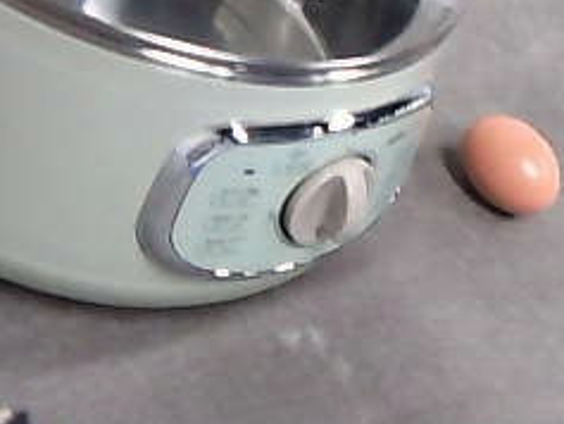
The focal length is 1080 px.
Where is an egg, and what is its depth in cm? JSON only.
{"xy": [510, 163], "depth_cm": 54.9}
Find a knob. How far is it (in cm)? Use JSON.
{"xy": [324, 210], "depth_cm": 39.4}
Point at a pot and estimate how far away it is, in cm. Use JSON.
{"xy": [108, 79], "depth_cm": 32.5}
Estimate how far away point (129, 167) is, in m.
0.350
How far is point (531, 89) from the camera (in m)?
0.659
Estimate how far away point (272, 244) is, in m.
0.395
